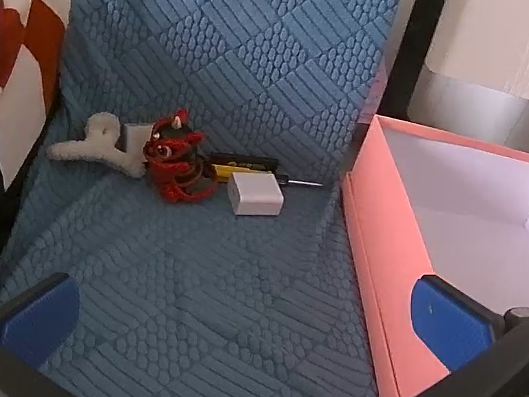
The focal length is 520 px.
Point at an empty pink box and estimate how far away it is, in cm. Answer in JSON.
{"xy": [368, 209], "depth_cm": 54.5}
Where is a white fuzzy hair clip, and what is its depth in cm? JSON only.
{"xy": [95, 143], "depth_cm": 55.8}
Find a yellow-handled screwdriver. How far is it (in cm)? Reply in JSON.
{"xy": [226, 172], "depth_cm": 60.6}
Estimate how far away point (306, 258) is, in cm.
53.4
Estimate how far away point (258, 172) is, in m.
0.627
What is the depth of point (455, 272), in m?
0.567
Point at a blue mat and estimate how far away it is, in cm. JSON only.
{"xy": [191, 291], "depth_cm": 46.7}
